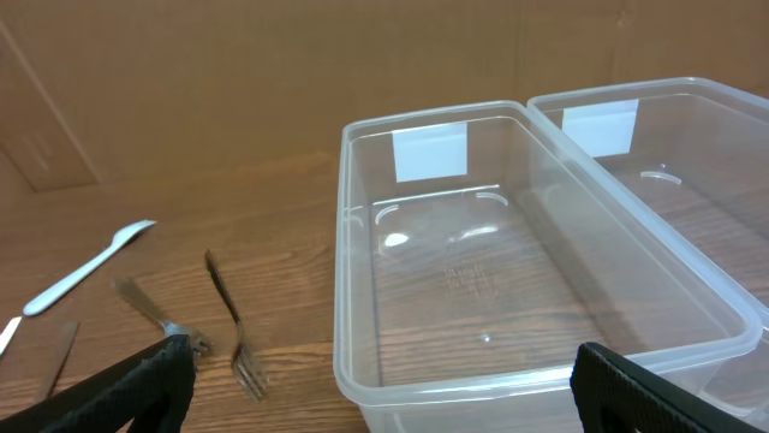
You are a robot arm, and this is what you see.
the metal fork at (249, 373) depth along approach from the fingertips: 13.7 cm
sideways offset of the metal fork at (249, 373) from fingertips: 10.1 cm to the left
